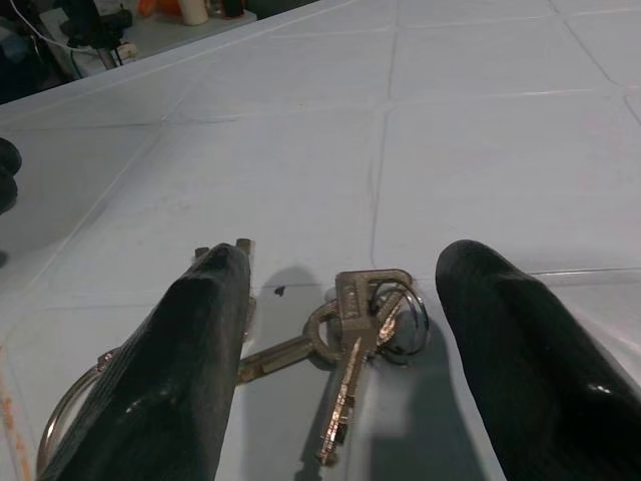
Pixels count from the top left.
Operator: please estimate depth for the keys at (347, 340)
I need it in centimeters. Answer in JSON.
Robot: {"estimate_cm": 10.1}
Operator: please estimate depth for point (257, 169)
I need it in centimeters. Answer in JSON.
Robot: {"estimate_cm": 17.0}
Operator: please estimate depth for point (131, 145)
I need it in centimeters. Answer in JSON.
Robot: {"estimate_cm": 19.2}
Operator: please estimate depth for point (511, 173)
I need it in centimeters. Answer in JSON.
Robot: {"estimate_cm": 15.6}
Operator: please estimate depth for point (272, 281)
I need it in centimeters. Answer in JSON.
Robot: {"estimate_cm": 12.9}
